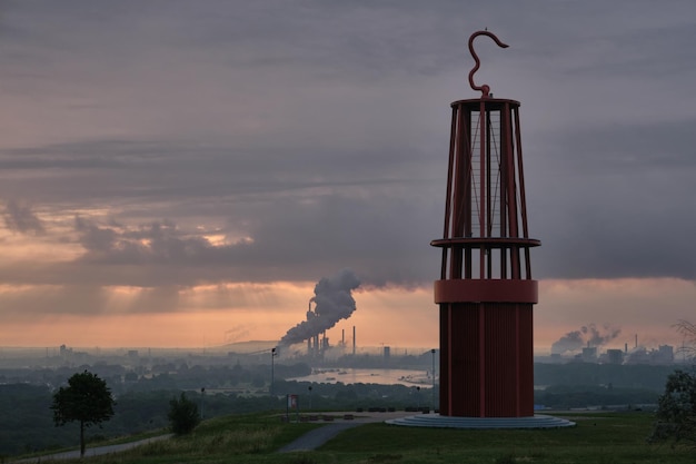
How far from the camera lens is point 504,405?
260 feet

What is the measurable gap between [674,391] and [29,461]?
1485 inches

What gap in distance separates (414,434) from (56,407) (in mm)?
23010

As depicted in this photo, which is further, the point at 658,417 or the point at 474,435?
the point at 474,435

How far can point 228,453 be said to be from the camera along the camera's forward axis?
69.9 meters

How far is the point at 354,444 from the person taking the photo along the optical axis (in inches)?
2869

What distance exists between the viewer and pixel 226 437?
76562 mm

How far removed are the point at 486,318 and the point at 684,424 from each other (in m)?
25.2

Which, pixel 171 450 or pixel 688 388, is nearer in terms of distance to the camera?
pixel 688 388

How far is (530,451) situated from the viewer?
61.7 meters

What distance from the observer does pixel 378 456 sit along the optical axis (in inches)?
2350

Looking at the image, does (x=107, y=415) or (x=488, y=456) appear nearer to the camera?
(x=488, y=456)

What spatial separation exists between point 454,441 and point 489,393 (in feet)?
29.8

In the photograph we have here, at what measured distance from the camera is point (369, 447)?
71.5m

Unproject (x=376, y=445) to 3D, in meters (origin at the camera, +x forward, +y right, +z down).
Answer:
(71.94, 1.74, 13.14)

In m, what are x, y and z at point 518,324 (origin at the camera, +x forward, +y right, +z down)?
(79.88, 11.66, 6.31)

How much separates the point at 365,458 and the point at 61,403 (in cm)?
2368

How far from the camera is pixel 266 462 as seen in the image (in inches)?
2320

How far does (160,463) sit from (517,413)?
90.0 ft

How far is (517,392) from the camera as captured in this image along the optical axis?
261 ft

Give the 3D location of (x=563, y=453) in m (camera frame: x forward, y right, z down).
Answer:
(60.50, 11.13, 11.45)
